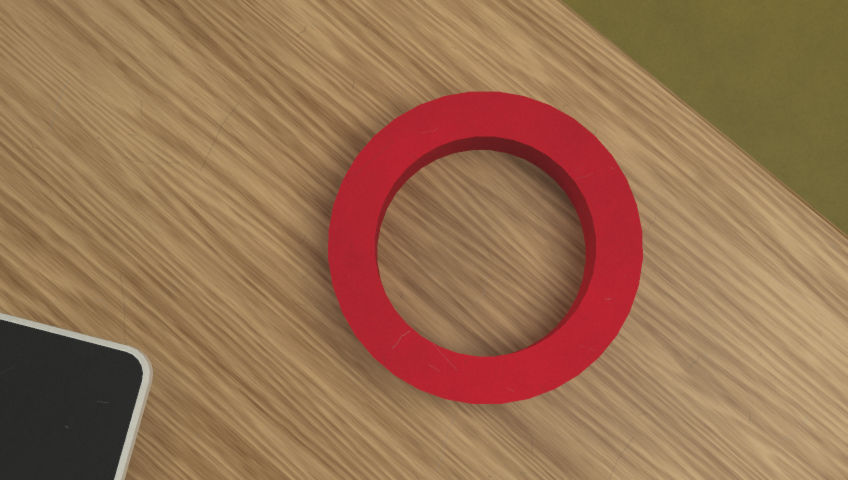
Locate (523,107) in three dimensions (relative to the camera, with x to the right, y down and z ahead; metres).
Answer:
(0.035, -0.046, 0.380)

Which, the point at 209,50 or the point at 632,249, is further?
the point at 209,50

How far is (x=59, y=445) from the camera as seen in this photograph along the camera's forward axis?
0.38 m

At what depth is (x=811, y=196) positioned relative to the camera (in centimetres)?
127.8

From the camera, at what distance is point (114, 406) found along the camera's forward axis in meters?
0.38

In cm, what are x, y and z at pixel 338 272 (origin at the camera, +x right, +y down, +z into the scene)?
(-2.9, 1.1, 37.3)

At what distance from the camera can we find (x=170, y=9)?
408 mm

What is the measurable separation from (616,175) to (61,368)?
20.6 centimetres

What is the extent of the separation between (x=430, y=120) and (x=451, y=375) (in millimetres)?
88

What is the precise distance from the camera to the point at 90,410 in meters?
0.38

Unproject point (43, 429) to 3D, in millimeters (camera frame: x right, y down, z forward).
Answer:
(-133, 66, 382)

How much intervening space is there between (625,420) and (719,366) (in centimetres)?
3.9

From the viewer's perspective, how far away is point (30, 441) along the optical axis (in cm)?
38.1

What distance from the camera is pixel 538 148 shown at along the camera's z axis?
1.241 ft

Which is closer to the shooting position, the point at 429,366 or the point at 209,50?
the point at 429,366

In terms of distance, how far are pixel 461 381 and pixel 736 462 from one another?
0.11m

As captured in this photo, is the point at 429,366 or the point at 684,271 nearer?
the point at 429,366

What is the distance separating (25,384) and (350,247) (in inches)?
4.92

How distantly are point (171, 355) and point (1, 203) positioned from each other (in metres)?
0.08

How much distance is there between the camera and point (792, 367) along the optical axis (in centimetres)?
39.4

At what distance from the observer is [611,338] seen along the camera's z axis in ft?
1.22
